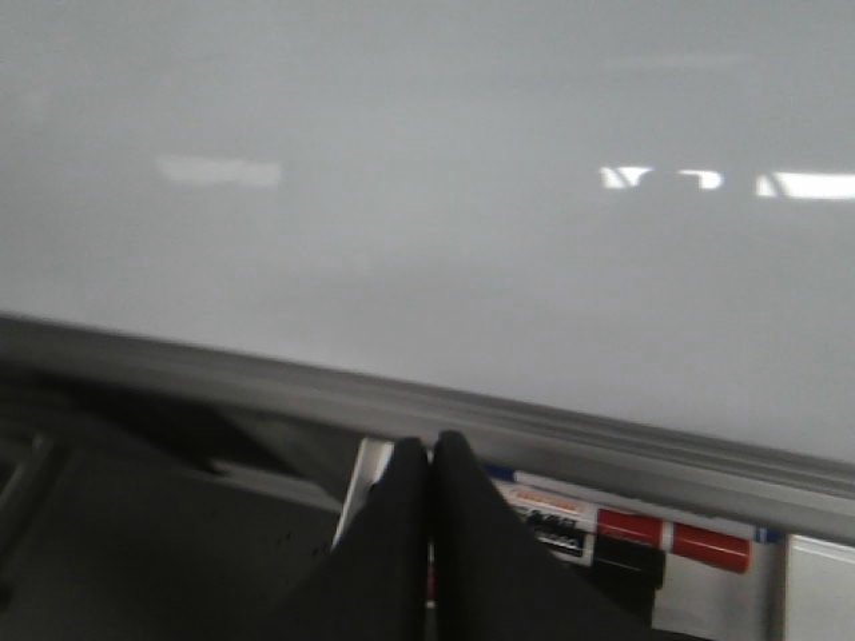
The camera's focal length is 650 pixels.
> How far would my fingertips travel in a straight line to get to the red marker at [667, 541] (centimetres)?
22.0
